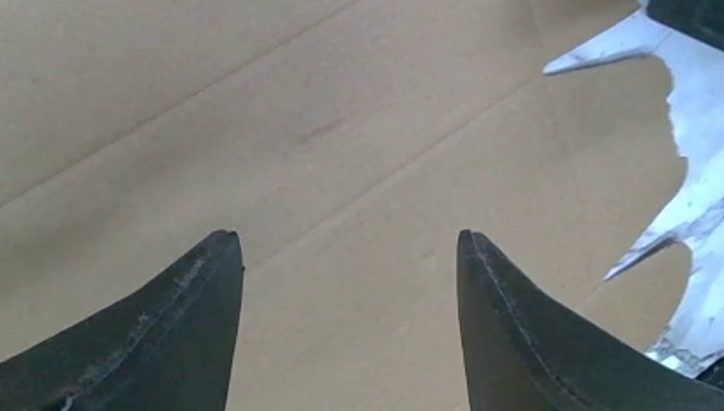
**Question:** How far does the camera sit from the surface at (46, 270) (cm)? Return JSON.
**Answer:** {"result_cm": 18.8}

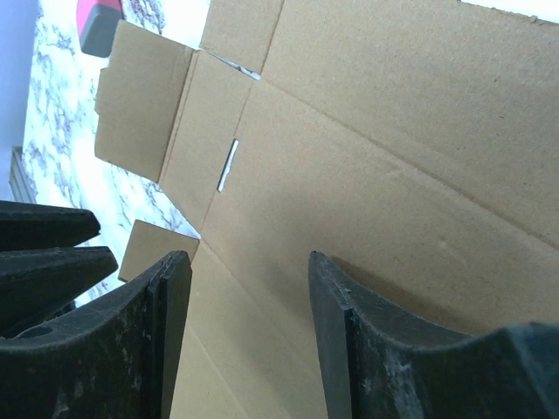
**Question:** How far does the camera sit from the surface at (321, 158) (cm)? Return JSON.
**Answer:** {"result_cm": 15.3}

